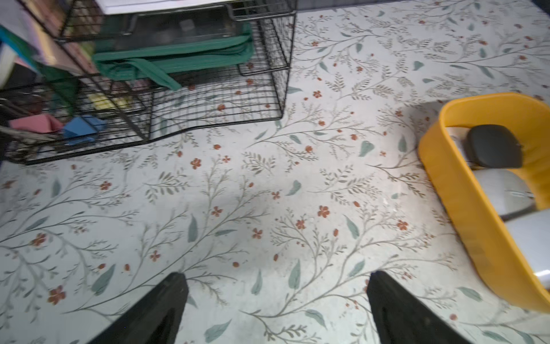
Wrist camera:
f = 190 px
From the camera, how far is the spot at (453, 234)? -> It's about 9.9 in away.
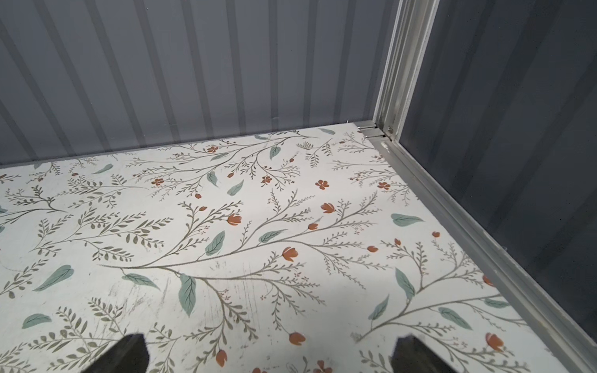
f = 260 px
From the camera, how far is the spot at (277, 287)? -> It's about 9.0 in away.
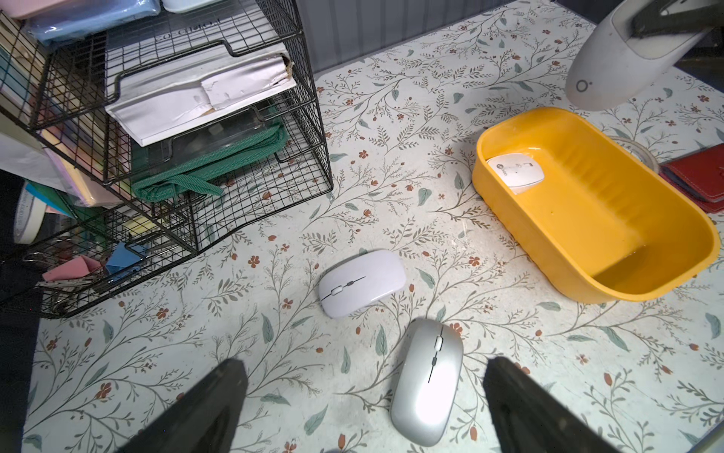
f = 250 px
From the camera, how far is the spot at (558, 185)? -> It's about 14.7 in away.
